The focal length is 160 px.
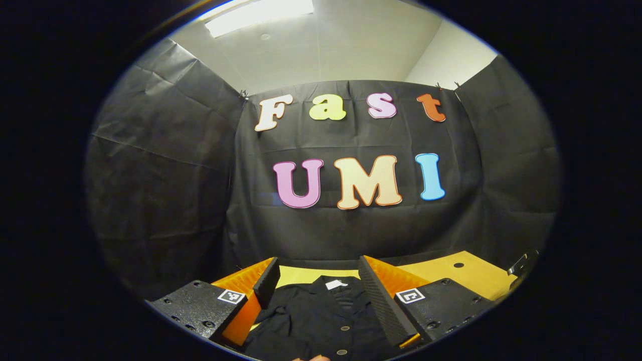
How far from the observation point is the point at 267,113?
98.0cm

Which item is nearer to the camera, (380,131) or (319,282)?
(319,282)

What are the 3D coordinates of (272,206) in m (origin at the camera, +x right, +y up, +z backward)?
(-0.277, -0.158, -0.878)

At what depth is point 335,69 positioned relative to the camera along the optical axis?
1.608m

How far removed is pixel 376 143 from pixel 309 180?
41.7cm

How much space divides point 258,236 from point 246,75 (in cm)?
228.5

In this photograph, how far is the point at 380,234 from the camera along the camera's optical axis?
724 millimetres

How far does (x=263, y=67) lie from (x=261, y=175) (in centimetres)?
181.9

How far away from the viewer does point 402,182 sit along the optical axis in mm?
719

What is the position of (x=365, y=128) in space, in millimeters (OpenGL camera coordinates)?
(246, 334, -795)

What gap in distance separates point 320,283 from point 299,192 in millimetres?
532

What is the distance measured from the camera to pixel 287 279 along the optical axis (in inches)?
20.72

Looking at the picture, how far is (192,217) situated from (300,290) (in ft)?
2.018

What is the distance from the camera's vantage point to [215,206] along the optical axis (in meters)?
0.772

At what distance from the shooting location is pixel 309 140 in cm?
86.5

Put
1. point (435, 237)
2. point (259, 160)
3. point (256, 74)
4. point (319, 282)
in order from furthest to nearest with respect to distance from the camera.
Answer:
point (256, 74) > point (259, 160) > point (435, 237) > point (319, 282)

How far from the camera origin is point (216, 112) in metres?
0.742

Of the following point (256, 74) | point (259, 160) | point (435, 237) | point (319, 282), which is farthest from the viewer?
point (256, 74)

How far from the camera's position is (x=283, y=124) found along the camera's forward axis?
3.046ft

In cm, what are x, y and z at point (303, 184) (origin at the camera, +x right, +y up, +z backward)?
(-9.1, -1.3, -84.5)

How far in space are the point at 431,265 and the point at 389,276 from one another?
2.134 feet

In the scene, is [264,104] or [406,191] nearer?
[406,191]

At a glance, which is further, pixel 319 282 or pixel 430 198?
pixel 430 198
